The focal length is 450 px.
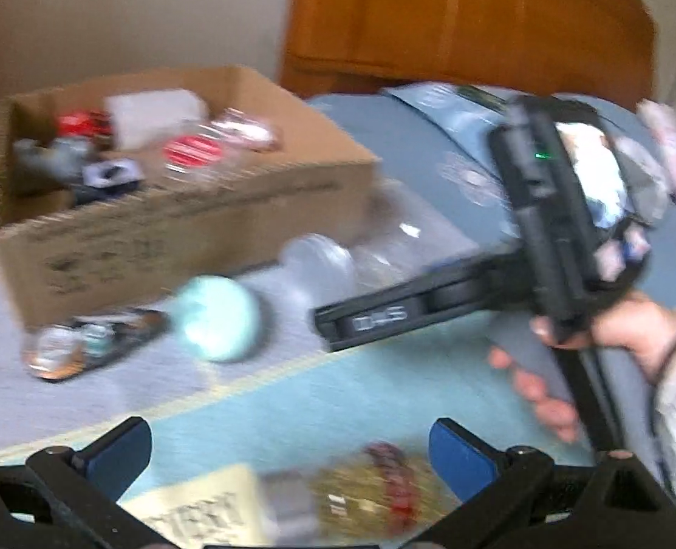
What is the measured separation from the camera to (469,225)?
2.126 ft

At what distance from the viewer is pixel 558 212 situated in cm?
14.5

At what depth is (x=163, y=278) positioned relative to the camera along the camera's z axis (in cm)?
25.9

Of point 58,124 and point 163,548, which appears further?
point 58,124

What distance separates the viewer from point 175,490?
0.18 meters

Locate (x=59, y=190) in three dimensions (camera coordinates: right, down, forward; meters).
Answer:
(-0.212, -0.070, 0.299)

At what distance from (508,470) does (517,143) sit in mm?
114

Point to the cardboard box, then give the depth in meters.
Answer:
(186, 248), 0.256 meters

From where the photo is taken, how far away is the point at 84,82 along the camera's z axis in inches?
14.05

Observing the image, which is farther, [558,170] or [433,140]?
[433,140]

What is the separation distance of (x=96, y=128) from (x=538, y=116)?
361mm

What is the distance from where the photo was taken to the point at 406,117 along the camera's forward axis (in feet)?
2.92

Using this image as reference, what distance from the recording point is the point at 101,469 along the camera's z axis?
93mm

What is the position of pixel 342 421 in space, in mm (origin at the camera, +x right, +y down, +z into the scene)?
(3, 79, 237)

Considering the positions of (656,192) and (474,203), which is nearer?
(474,203)

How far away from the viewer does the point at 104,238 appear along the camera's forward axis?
0.22m

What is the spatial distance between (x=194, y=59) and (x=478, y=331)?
0.88 metres

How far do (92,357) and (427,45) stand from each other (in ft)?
3.25
